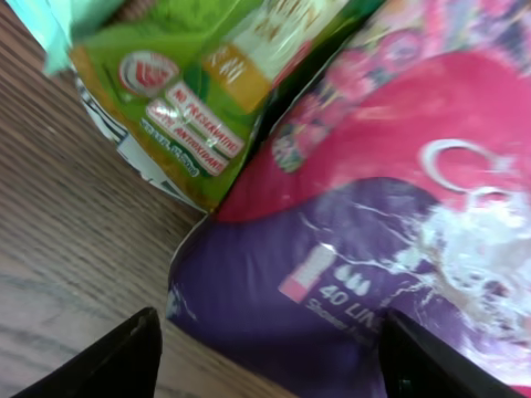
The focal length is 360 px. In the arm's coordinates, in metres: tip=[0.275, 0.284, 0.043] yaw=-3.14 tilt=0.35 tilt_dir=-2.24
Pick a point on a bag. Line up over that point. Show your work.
Bag: at (425, 203)
Where the gripper would land: (268, 329)
Gap right in the image: about 0.035 m
Gap up in the image: about 0.035 m
Image right, in the arm's axes = (cos(yaw), sin(yaw)) = (cos(-3.14), sin(-3.14)) = (-1.000, -0.002)
Image up, in the arm's axes = (-sin(yaw), cos(yaw)) = (0.002, -1.000)
Move = gap right * image right + gap up * image up = 0.035 * (-1.000, -0.002) + 0.035 * (0.002, -1.000) = (-0.035, -0.035) m
New position = tip + move = (0.275, 0.284) + (-0.035, -0.035) = (0.240, 0.249) m
Length of the move = sqrt((-0.035)^2 + (-0.035)^2) = 0.049 m
Lined up to begin with (within 0.02 m)? 0.049 >= 0.02, so no
